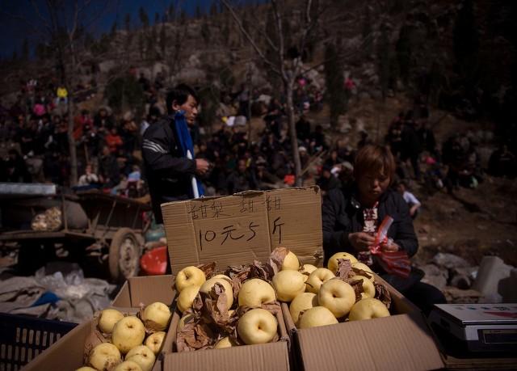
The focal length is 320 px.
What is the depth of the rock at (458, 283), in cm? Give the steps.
Endpoints: (449, 282), (471, 284)
Physical span ≈ 36.0 cm
Apparent span = √((471 − 449)² + (284 − 282)²) = 22 px
Distance = focal length × physical span / apparent span = 320 × 36.0 / 22 = 523.6 cm
